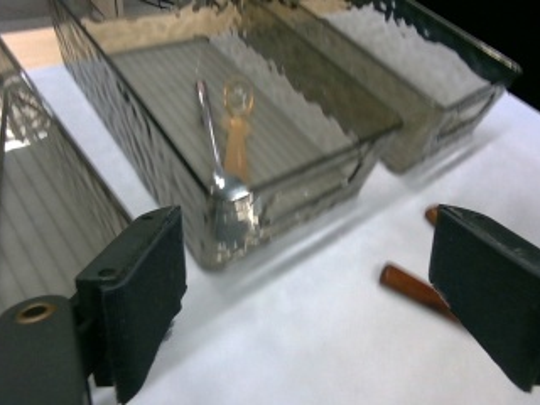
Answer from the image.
Need the camera-distance difference: the surface at [9, 157] minus the surface at [184, 367]. Measure in inches. Number only. 2.3
Which one's nearer, the surface at [174, 255] or the surface at [19, 91]? surface at [174, 255]
The surface at [46, 319] closer than 4 inches to the lens? Yes
The surface at [78, 164] and the surface at [259, 39]: which of them is farther from the lens? surface at [259, 39]
Measure the surface at [259, 39] to the surface at [9, 157], straight line. Measure in inches. Number only. 8.9
How far is the surface at [78, 164] located from the surface at [184, 367] in inches? Number only. 4.7
Distance from the surface at [46, 319] to the surface at [174, 255] in inches? Number only. 1.3
